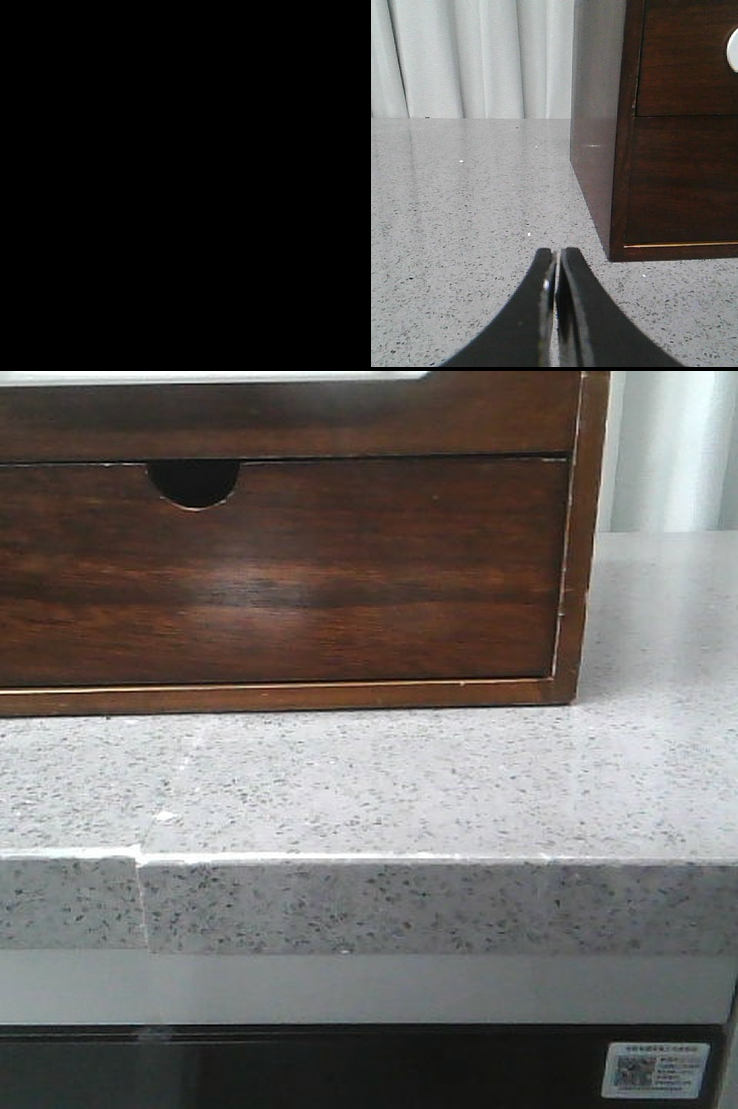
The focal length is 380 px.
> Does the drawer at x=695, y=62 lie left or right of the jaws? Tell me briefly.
Right for the drawer at x=695, y=62.
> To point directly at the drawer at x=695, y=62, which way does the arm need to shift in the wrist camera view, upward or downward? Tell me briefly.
Needs to go up.
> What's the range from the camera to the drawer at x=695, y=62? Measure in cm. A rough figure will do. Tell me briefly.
Close to 25 centimeters.
